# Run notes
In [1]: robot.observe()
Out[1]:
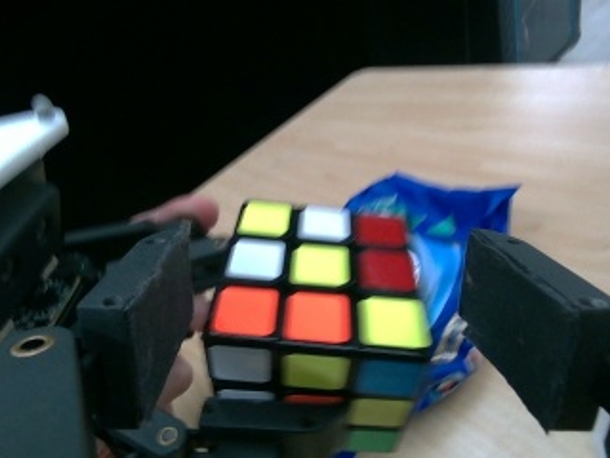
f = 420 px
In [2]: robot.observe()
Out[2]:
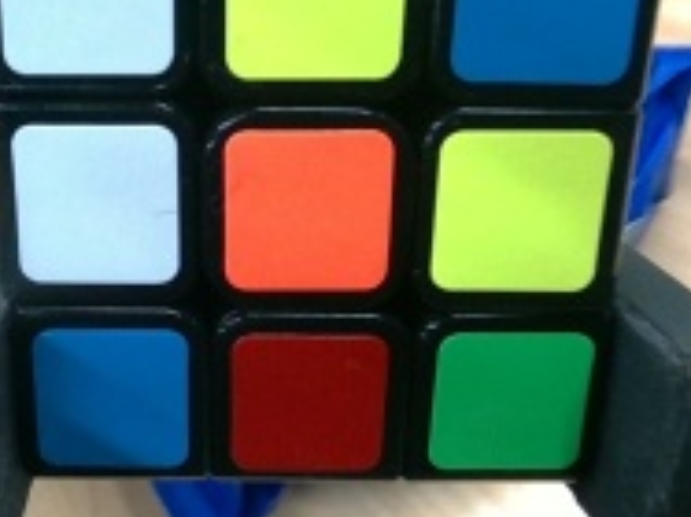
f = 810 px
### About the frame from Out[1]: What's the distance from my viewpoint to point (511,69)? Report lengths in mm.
481 mm.

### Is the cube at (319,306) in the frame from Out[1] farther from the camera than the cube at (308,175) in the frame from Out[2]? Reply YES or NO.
YES.

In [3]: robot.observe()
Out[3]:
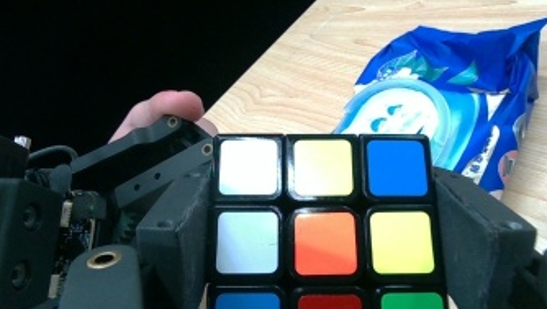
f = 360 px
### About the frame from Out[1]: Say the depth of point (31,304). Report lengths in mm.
131 mm.

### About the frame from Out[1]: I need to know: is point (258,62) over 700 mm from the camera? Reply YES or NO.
YES.

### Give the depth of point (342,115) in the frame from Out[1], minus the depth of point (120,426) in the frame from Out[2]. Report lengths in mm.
468 mm.

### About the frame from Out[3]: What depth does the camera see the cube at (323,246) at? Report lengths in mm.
90 mm.

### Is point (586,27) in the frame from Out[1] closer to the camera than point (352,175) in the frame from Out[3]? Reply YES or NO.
NO.

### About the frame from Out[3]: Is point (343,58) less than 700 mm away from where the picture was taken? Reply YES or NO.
YES.

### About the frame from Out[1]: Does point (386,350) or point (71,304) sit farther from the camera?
Point (71,304).

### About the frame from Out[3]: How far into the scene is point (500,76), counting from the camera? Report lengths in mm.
219 mm.

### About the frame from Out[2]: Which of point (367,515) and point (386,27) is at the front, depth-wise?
Point (386,27).

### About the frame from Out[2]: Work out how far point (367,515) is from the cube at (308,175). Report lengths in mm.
155 mm.

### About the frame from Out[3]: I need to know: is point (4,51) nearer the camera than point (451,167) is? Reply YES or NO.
NO.

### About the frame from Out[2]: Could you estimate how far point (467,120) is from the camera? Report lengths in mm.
75 mm.

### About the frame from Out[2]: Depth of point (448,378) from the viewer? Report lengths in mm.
84 mm.

